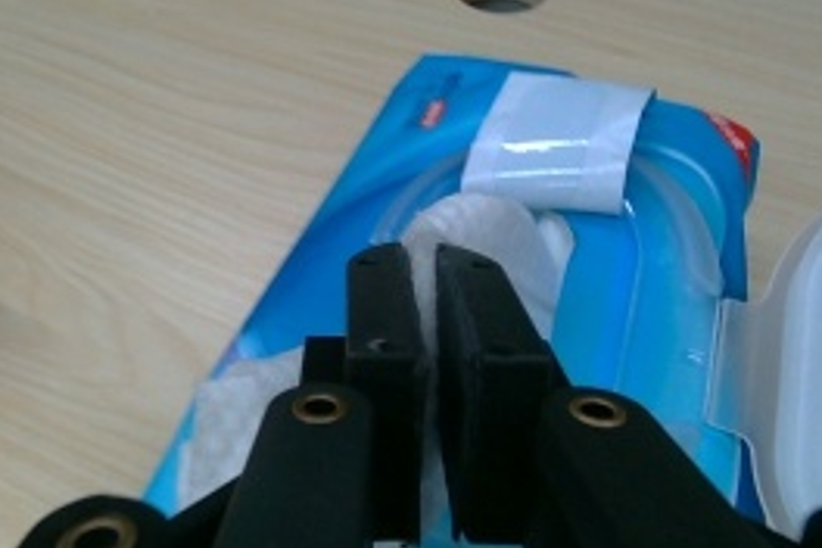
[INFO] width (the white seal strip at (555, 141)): 3.6 cm
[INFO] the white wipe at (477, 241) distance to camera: 11.2 cm
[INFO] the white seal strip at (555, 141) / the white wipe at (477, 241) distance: 6.1 cm
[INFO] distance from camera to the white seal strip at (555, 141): 16.1 cm
